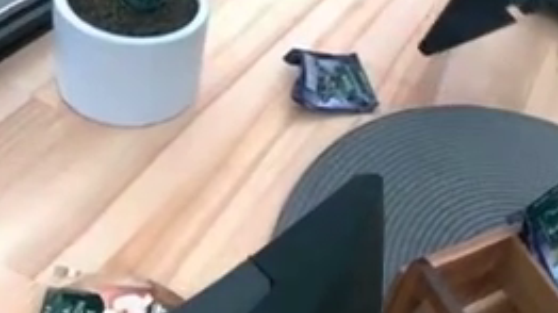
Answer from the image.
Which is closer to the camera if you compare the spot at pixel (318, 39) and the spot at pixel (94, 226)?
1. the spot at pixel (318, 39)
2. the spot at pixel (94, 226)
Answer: 2
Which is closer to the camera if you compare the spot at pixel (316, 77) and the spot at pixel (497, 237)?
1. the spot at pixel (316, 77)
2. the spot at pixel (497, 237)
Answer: 2
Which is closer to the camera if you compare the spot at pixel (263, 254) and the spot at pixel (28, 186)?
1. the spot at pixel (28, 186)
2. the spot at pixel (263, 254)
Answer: 2
